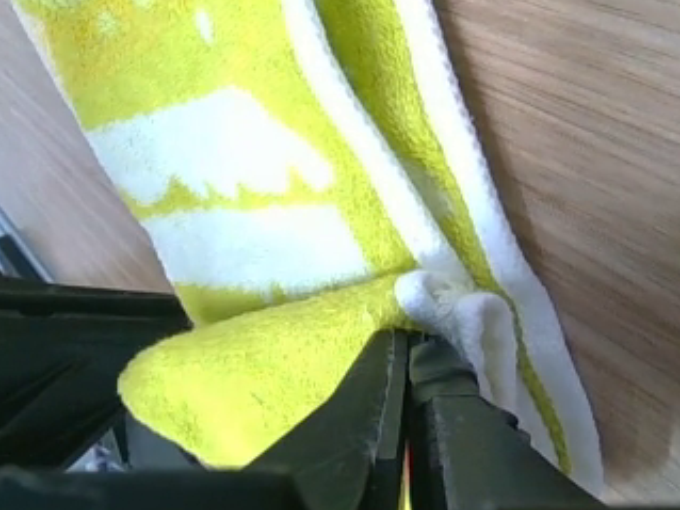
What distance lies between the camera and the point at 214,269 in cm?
21.2

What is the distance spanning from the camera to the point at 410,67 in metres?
0.133

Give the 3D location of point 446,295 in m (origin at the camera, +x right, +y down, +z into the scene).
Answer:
(0.018, 0.007, 0.137)

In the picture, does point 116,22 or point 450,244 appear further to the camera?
point 116,22

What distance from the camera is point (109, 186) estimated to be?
0.335 meters

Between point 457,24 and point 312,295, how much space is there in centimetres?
7.3

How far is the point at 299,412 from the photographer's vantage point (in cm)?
17.5

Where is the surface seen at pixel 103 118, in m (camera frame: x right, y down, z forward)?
(-0.060, -0.035, 0.220)

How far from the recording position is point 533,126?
12.1 cm

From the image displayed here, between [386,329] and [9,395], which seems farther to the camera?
[9,395]

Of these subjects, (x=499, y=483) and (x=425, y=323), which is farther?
(x=425, y=323)

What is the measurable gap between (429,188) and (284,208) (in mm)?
44

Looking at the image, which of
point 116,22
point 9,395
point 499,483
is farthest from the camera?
point 9,395

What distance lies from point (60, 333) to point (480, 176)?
6.06 inches

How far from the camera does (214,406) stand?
0.197m

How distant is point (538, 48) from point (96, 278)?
1.118ft

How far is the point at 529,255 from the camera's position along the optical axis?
0.436 feet

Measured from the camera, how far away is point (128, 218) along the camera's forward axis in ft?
1.081

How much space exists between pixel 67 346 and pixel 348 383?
5.82 inches

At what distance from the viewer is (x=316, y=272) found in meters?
0.175

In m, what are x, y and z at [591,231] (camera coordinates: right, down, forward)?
(0.037, -0.003, 0.119)

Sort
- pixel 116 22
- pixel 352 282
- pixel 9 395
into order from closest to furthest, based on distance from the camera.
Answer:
pixel 352 282, pixel 116 22, pixel 9 395
